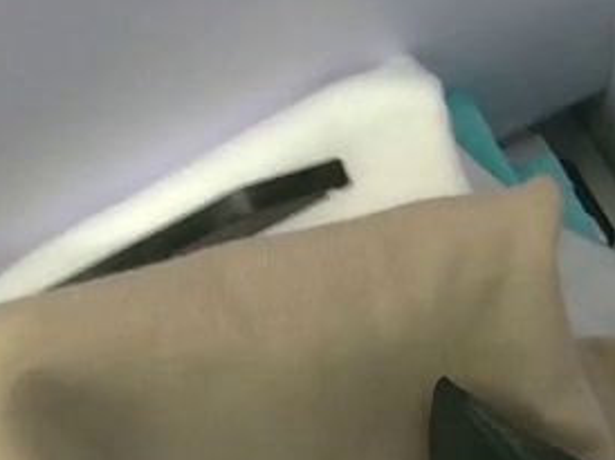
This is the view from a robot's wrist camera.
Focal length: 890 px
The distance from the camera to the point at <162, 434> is 150 mm.
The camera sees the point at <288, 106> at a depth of 195 mm.
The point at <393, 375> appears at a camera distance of 150 mm.
